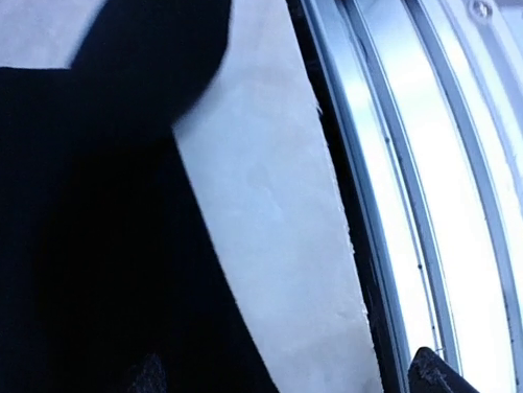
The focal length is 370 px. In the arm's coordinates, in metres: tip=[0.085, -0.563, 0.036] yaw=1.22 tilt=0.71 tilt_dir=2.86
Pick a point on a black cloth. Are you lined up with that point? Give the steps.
Black cloth: at (85, 271)
Going straight down, the gripper lands at: (290, 355)
Gap right in the image ≈ -0.076 m
Gap up in the image ≈ 0.028 m
Image right, in the arm's axes = (cos(yaw), sin(yaw)) = (cos(1.22), sin(1.22)) = (0.344, 0.939)
Image up, in the arm's axes = (-sin(yaw), cos(yaw)) = (-0.939, 0.344)
Move = gap right * image right + gap up * image up = -0.076 * (0.344, 0.939) + 0.028 * (-0.939, 0.344) = (-0.052, -0.062) m
New position = tip + move = (0.085, -0.563) + (-0.052, -0.062) = (0.033, -0.625) m
Distance to move = sqrt((-0.052)^2 + (-0.062)^2) = 0.081 m
Lined up (within 0.02 m)? 0.081 >= 0.02, so no
